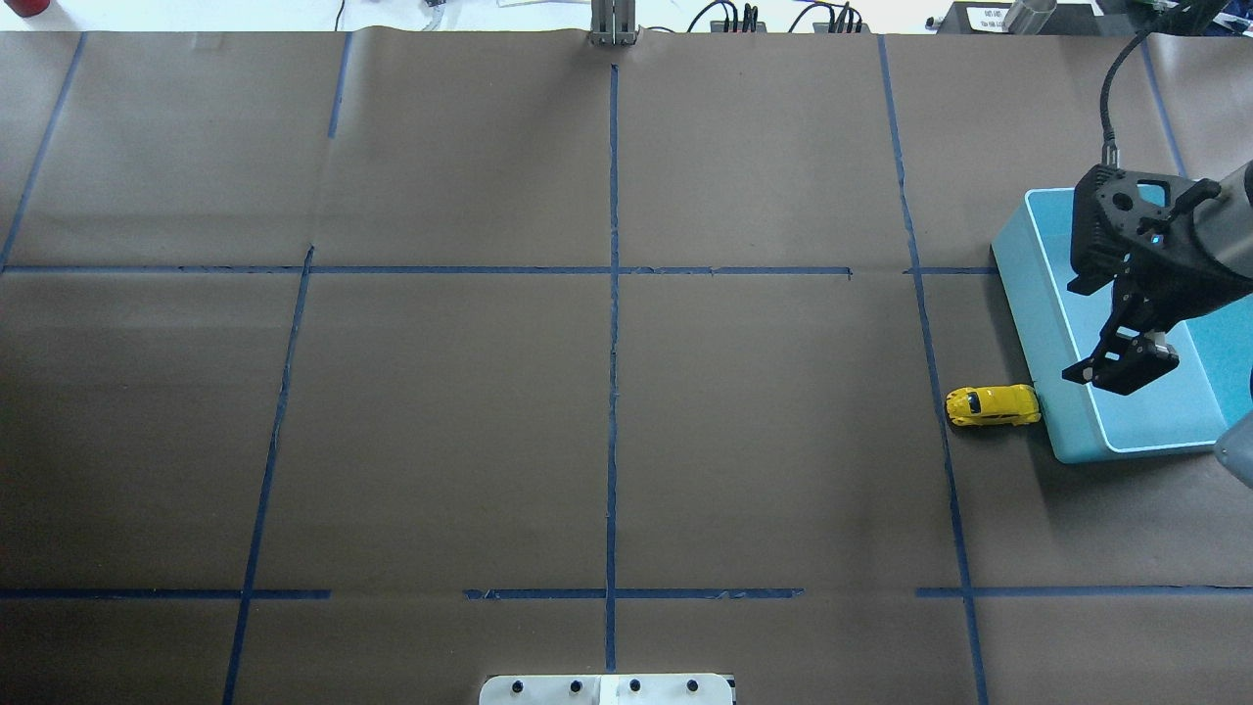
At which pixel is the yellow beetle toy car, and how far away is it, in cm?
(1010, 403), 79.8 cm
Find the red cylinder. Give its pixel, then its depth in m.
(27, 8), 1.160 m
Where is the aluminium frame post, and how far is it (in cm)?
(613, 22), 99.3 cm
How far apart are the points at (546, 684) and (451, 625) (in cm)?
12.2
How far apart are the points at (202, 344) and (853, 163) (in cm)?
89.5
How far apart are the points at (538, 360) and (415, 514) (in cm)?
23.0
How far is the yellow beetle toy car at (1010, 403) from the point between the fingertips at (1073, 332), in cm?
18.7
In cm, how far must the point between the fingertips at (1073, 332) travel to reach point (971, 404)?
18.5
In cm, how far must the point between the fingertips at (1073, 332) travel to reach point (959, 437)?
22.6
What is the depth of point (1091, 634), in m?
0.744
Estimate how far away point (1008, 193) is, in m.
0.940
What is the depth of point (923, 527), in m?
0.786
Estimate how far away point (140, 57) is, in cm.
102.0
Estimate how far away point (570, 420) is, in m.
0.826
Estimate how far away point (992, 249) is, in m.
0.904
